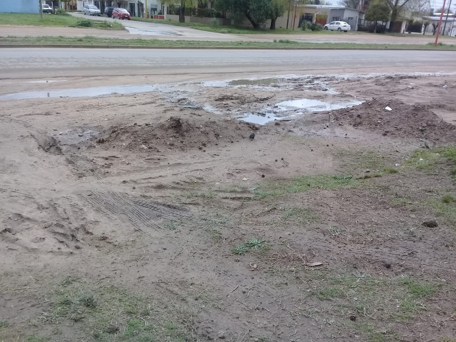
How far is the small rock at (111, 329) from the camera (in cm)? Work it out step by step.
Edges: (103, 329), (119, 329)
True span ≈ 12.2 cm
Span in pixels = 119 - 103 = 16 px
Focal length ≈ 390 px
Distance from the camera = focal length · true span / span in pixels = 390 · 12.2 / 16 = 297.4 cm
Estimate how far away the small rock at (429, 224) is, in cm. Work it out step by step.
Edges: (421, 223), (437, 223)
True span ≈ 18.8 cm
Span in pixels = 437 - 421 = 16 px
Distance from the camera = focal length · true span / span in pixels = 390 · 18.8 / 16 = 458.2 cm
